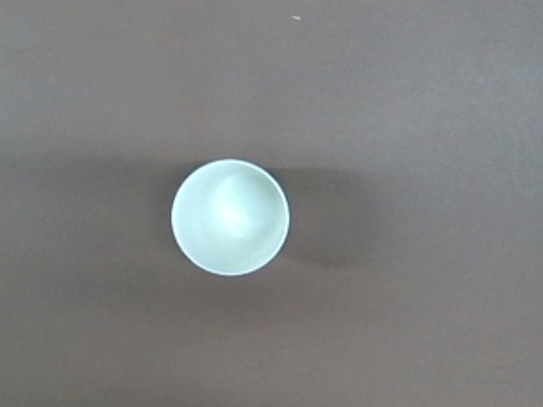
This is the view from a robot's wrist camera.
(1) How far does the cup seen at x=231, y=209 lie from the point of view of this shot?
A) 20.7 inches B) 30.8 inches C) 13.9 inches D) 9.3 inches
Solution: A
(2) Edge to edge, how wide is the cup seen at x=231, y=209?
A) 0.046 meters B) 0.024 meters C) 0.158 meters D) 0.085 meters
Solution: D
